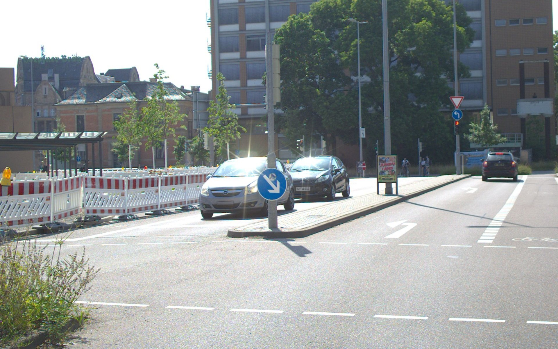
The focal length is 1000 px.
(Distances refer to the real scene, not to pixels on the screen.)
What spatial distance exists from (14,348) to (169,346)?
50.7 inches

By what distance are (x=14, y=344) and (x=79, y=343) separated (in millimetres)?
752

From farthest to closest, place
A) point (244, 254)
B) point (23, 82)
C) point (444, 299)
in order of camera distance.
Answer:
point (23, 82), point (244, 254), point (444, 299)

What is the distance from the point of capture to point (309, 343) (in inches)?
317

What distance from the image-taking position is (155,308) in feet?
32.5

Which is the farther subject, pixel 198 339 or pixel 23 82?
pixel 23 82

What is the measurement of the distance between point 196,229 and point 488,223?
20.3 ft

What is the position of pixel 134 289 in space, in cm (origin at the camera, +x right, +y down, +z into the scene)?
(-162, 133, 1127)

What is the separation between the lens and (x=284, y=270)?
1323 centimetres

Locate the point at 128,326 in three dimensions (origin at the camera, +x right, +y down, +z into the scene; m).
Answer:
(-1.31, 1.37, 8.80)

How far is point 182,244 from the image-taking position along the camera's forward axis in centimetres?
1720

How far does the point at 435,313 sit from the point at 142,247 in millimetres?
8144

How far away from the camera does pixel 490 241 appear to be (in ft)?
56.0

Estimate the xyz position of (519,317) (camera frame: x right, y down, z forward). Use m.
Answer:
(2.29, 1.37, 9.40)

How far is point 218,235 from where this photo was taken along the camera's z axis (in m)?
19.2

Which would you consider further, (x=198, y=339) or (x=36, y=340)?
(x=198, y=339)

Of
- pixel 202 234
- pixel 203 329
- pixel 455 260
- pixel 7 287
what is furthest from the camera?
pixel 202 234

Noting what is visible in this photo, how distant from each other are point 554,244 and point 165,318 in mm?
9430

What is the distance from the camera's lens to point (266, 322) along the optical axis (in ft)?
30.1

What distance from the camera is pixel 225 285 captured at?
1166 cm

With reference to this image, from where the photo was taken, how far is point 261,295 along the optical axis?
10835 mm

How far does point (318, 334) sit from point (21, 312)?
2458 millimetres

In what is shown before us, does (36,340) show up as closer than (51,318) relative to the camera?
Yes
